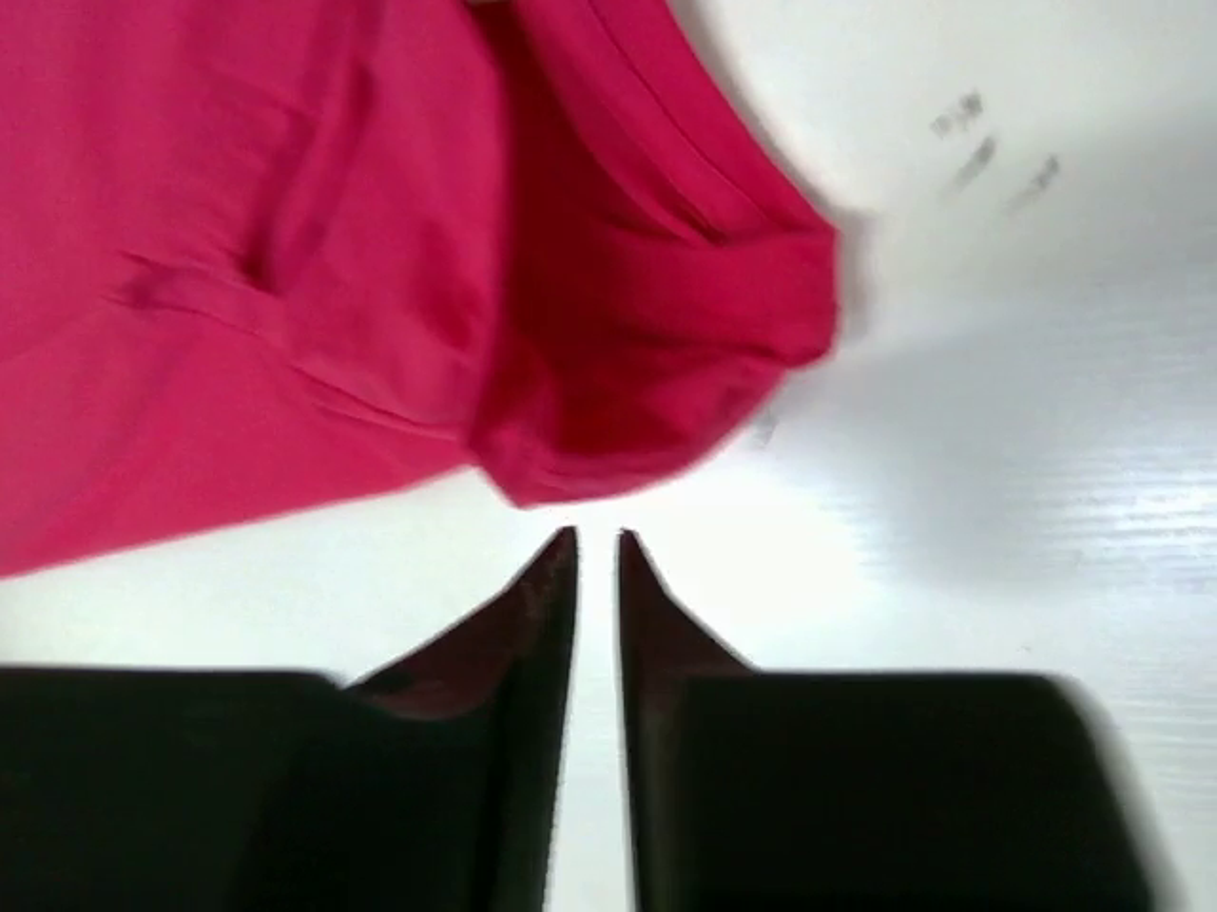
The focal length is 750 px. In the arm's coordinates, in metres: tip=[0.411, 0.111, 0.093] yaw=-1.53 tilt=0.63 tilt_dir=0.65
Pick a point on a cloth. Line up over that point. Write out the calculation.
Cloth: at (335, 247)
Going straight down, the gripper lands at: (677, 461)
Gap right in the picture ≈ -0.114 m
Gap up in the picture ≈ 0.048 m
Picture right, in the arm's axes = (cos(yaw), sin(yaw)) = (cos(-1.53), sin(-1.53)) = (0.041, -0.999)
Picture up, in the arm's axes = (-sin(yaw), cos(yaw)) = (0.999, 0.041)
Move = gap right × picture right + gap up × picture up = -0.114 × (0.041, -0.999) + 0.048 × (0.999, 0.041) = (0.043, 0.116) m
Target = tip + move = (0.411, 0.111) + (0.043, 0.116) = (0.454, 0.227) m
Distance to move = √(0.043² + 0.116²) = 0.124 m
Lined up already (within 0.02 m)? 0.124 ≥ 0.02, so no
